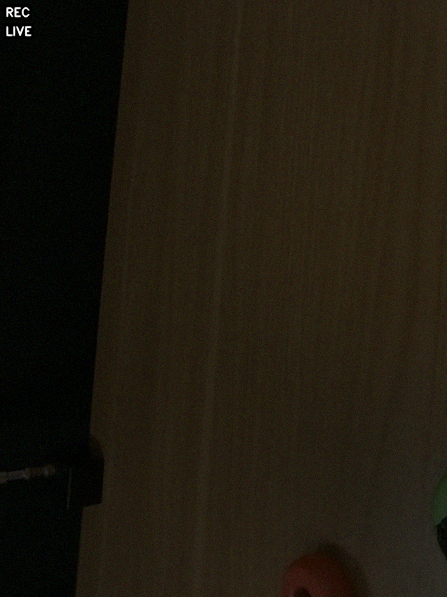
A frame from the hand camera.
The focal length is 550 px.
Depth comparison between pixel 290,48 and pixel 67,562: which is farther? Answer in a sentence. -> Between pixel 290,48 and pixel 67,562, the object deeper in the scene is pixel 67,562.
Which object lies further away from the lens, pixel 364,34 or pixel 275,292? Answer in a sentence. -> As for pixel 364,34 and pixel 275,292, the farther away is pixel 275,292.
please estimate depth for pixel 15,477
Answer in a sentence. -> Measured from the camera, pixel 15,477 is 59 centimetres away.
